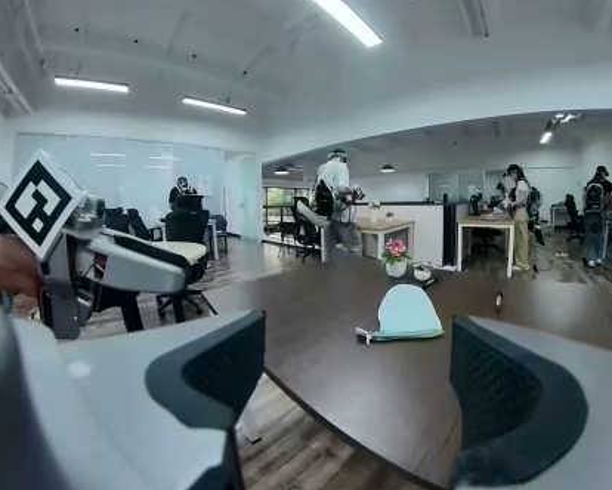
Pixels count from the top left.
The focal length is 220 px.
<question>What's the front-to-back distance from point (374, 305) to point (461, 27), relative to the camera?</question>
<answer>About 0.97 meters.</answer>
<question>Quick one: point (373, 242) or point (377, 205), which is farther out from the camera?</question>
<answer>Point (373, 242).</answer>
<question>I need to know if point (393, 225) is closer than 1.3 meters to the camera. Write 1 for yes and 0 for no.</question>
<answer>0</answer>
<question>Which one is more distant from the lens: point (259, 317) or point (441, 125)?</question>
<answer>Point (441, 125).</answer>
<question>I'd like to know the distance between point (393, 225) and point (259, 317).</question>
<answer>About 2.60 meters.</answer>
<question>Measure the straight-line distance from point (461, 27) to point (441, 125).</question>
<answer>About 1.46 meters.</answer>
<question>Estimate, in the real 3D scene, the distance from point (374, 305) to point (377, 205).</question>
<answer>About 2.30 meters.</answer>
